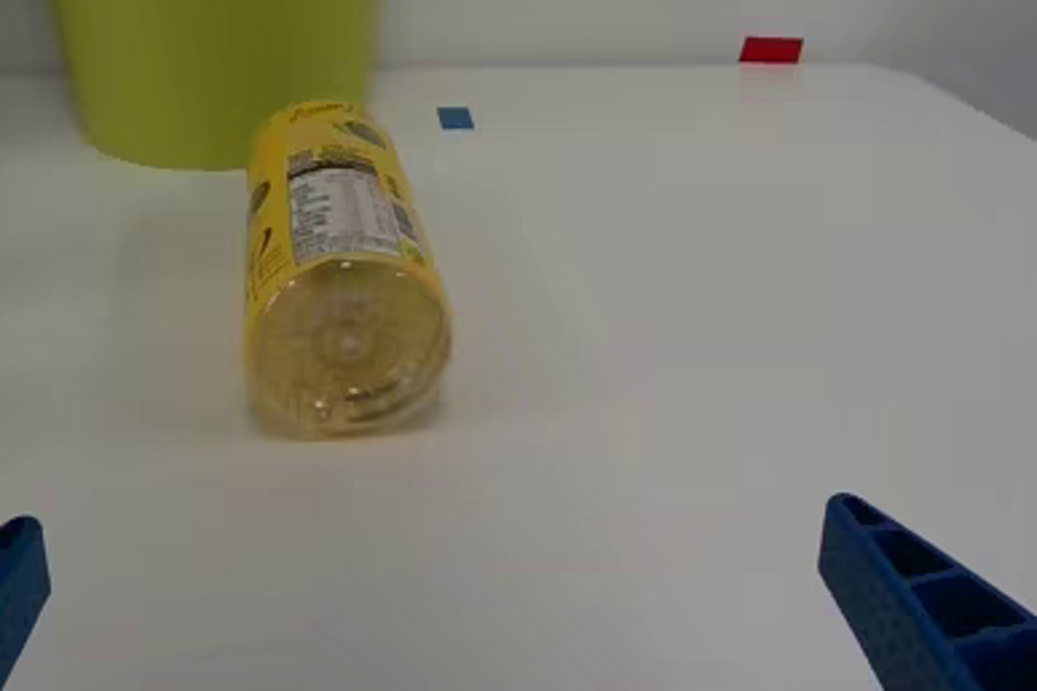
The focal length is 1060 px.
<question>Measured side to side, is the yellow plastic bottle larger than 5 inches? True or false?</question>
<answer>false</answer>
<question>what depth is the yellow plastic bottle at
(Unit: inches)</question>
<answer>12.2</answer>
